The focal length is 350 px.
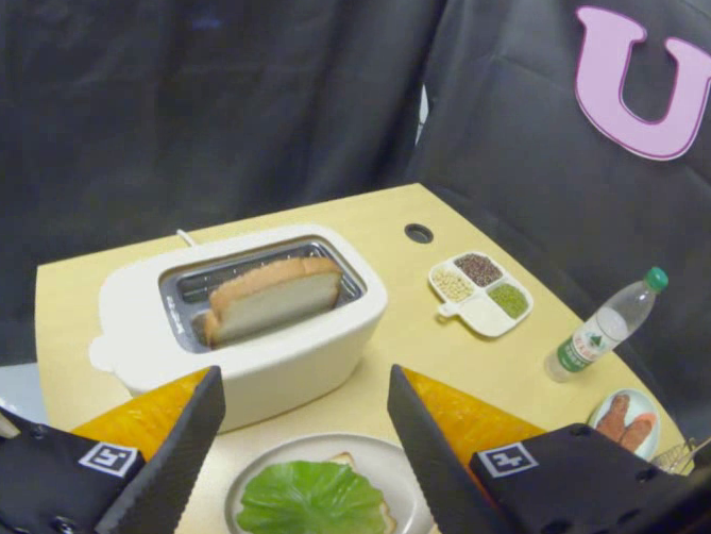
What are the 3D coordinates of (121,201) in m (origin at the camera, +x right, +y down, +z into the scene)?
(-0.480, -0.147, 0.591)

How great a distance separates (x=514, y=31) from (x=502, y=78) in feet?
0.416

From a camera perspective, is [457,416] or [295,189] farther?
[295,189]

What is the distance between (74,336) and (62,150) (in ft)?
1.384

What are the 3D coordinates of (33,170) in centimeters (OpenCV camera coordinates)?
(-61.2, -19.8, 42.5)

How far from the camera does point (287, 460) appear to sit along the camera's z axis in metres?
0.274

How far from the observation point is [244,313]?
206 millimetres

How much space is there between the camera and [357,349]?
293 millimetres

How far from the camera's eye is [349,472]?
0.271m

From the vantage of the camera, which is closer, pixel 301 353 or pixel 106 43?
pixel 301 353

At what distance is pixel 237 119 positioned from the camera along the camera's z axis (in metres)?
0.599

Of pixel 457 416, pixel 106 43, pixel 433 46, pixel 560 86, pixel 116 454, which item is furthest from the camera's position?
pixel 433 46

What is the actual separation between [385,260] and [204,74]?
0.501m

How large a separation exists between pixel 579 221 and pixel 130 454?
71.1 cm

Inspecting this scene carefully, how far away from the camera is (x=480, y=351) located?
0.450m

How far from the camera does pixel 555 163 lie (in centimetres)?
55.7

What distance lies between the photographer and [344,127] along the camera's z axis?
716 mm

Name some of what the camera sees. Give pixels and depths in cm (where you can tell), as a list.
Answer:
- leafy greens (314, 509)
- round plate (412, 491): 27.5 cm
- clear water bottle (604, 326)
- white toaster (258, 354): 21.5 cm
- small round dish (625, 423)
- pale wooden table (375, 397): 37.6 cm
